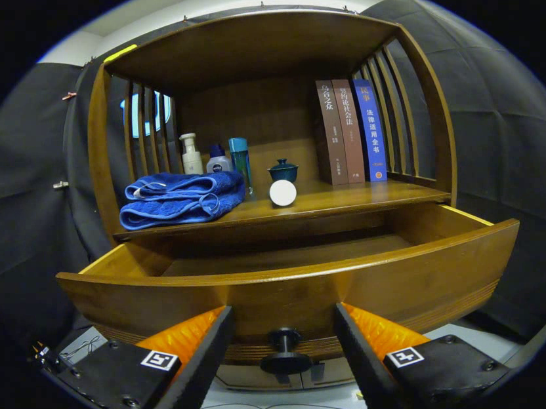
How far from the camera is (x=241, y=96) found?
1.817 feet

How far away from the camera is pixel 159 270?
0.343 metres

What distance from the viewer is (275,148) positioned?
0.588 metres

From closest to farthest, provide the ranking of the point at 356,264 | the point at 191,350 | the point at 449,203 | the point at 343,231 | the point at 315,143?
1. the point at 191,350
2. the point at 356,264
3. the point at 449,203
4. the point at 343,231
5. the point at 315,143

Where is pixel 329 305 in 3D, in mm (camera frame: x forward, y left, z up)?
(139, -41, -85)

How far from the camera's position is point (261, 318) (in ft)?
0.467

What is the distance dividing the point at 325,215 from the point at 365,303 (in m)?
0.144

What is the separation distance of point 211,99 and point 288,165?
1.143 ft

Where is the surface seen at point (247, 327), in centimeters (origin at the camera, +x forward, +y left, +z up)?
(14.4, 2.2, -11.2)

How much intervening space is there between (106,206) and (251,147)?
42.4cm

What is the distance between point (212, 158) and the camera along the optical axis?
0.491 meters

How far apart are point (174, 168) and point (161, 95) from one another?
256mm

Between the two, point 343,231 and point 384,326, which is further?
point 343,231

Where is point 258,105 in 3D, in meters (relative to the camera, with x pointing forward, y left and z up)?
(0.560, 0.045, 0.329)

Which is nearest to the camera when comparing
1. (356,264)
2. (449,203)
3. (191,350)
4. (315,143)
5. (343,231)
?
(191,350)

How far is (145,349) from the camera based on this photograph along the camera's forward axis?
0.060 meters

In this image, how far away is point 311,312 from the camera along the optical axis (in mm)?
141

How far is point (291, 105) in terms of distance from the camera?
0.555 m

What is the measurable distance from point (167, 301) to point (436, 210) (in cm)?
36.0

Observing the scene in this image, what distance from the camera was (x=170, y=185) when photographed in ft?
1.127

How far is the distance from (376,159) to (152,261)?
0.499m

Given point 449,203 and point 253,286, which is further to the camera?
point 449,203

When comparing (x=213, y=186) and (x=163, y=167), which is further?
(x=163, y=167)
